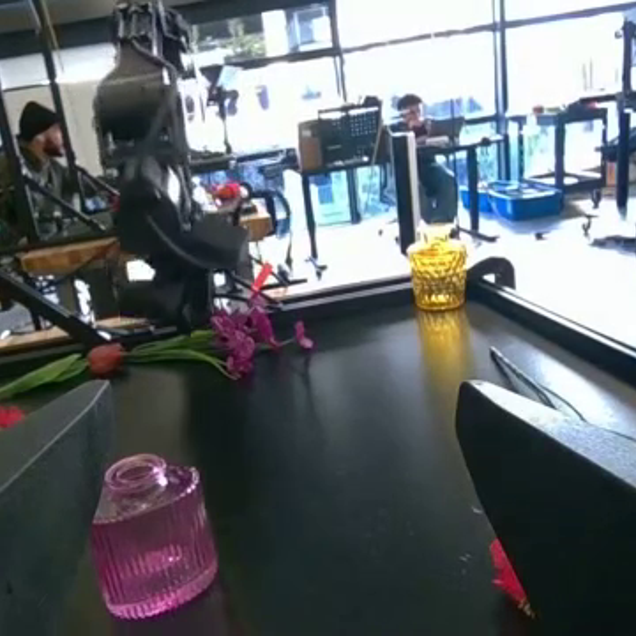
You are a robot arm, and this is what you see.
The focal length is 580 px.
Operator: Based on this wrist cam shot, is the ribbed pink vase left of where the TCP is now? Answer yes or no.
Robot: Yes.
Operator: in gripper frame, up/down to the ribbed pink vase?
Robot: Down by 16.5 centimeters.
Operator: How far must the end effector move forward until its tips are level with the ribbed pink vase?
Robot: 15.1 centimeters.
